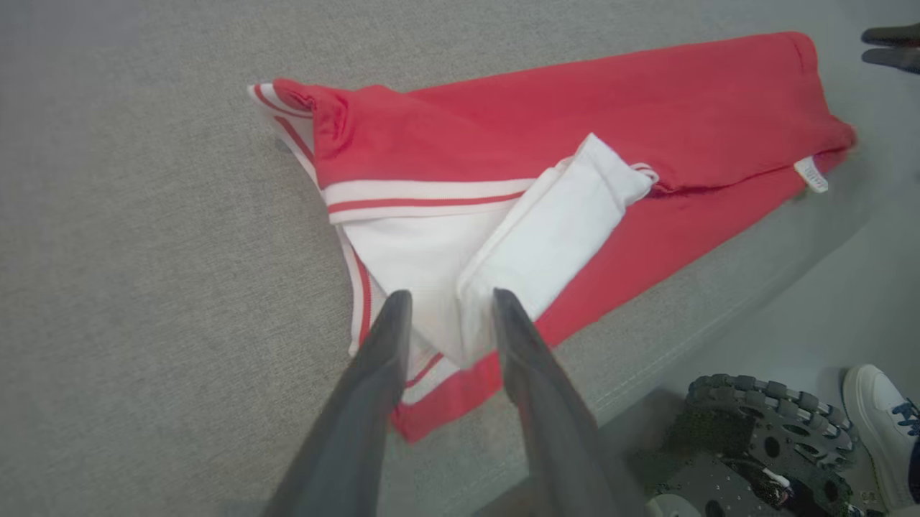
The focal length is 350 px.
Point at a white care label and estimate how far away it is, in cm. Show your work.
Position in the image: (806, 169)
Endpoints: (801, 159), (821, 193)
Size in the image = √((821 - 801)² + (193 - 159)²) = 39 px
True size ≈ 3.0 cm
Distance from the camera = focal length · true size / size in the image = 350 · 3.0 / 39 = 26.9 cm
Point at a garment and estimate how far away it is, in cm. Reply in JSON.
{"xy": [707, 110], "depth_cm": 24.1}
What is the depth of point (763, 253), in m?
0.25
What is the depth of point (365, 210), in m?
0.16
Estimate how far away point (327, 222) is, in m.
0.17
